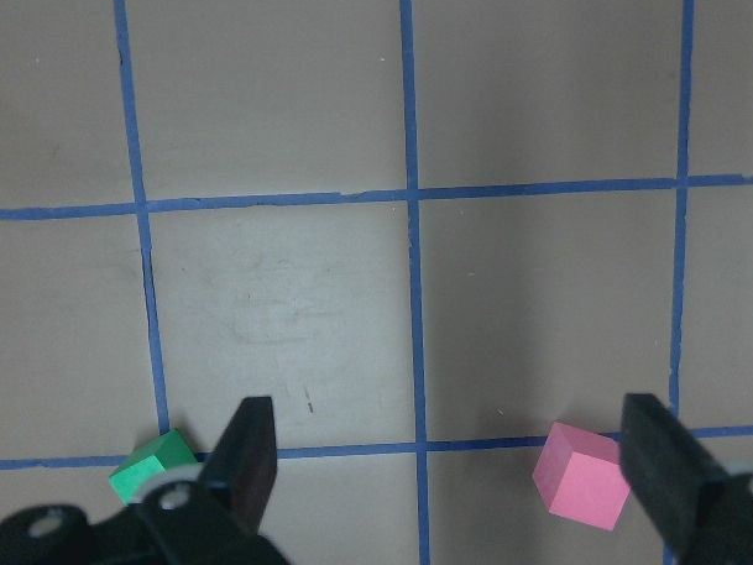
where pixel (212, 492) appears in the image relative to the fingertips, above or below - Below.
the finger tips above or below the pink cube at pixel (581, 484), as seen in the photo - Above.
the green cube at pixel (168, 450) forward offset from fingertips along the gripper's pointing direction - 31.3 cm.
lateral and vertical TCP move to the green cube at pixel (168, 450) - 22.8 cm left / 19.4 cm down.
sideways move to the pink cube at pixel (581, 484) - 13.1 cm right.
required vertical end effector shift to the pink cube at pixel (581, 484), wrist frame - 20.9 cm down.
